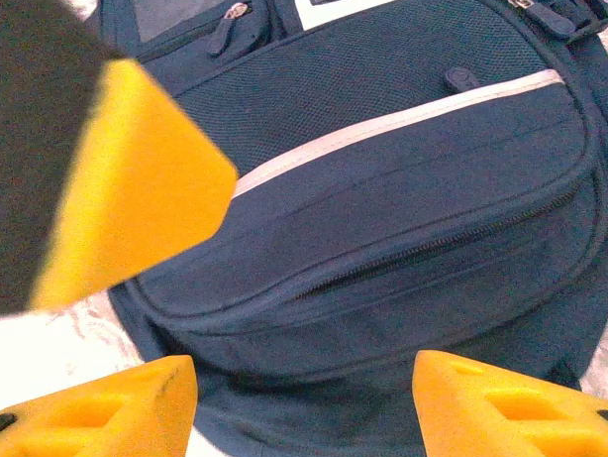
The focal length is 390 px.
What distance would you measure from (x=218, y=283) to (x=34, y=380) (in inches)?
7.78

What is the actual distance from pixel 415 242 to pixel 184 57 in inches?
8.62

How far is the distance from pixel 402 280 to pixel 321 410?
7.2cm

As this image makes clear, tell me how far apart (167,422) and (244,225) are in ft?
0.384

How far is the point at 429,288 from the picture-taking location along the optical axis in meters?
0.183

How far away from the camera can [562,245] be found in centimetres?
18.0

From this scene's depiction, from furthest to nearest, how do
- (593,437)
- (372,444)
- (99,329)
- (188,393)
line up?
(99,329), (372,444), (188,393), (593,437)

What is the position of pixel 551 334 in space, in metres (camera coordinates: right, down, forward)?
(0.119, 0.051, 0.185)

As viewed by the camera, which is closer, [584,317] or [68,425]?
[68,425]

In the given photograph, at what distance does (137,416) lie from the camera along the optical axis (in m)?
0.064

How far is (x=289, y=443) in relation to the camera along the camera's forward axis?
179 millimetres

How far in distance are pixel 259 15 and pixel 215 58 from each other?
0.046m

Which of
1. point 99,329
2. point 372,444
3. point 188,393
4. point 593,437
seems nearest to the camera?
point 593,437

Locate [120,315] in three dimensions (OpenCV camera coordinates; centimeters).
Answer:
(-10.9, 5.2, 22.8)

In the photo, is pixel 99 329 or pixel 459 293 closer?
pixel 459 293

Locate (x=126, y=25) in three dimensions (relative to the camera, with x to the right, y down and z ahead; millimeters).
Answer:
(-149, -170, 318)

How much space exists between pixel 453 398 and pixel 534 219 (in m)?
0.134

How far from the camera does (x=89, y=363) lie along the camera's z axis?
270 mm

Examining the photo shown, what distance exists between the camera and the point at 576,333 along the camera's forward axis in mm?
186

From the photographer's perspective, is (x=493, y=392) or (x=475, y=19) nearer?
(x=493, y=392)

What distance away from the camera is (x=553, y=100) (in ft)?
0.597

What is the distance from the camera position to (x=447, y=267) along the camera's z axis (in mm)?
180

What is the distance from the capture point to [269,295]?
17.4cm
